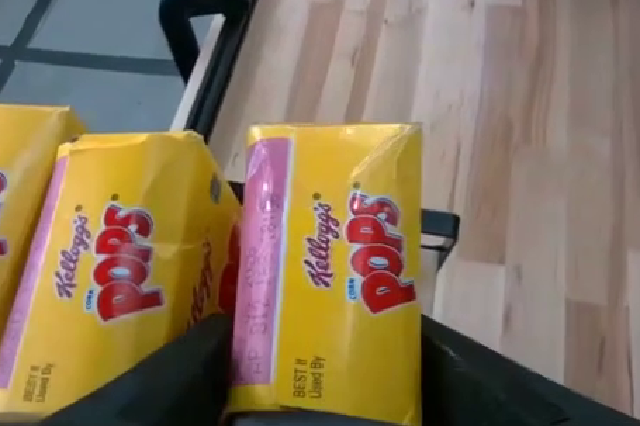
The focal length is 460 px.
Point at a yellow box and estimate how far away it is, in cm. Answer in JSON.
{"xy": [131, 270], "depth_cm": 9.4}
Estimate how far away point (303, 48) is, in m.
0.475
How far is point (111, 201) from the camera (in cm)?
10.0
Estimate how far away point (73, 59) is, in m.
1.771
